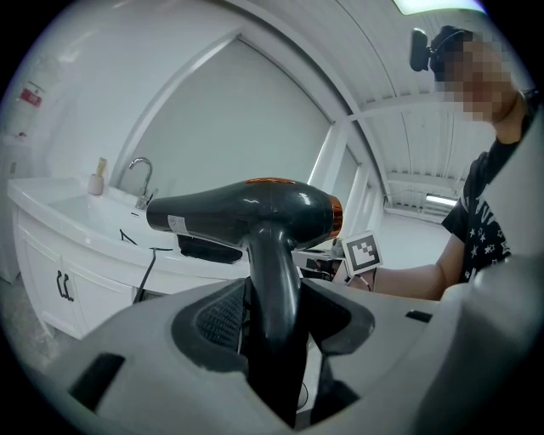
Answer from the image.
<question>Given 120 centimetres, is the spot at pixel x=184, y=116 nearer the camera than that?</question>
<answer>Yes</answer>
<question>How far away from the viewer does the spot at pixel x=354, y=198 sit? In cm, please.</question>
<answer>200.4</answer>
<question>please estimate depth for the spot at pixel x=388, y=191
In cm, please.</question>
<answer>256.7</answer>
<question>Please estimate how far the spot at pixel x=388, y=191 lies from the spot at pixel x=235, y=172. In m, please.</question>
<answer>3.607</answer>
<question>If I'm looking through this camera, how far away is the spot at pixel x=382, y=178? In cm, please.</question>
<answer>225.4</answer>
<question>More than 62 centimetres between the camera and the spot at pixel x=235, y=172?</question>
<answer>Yes</answer>
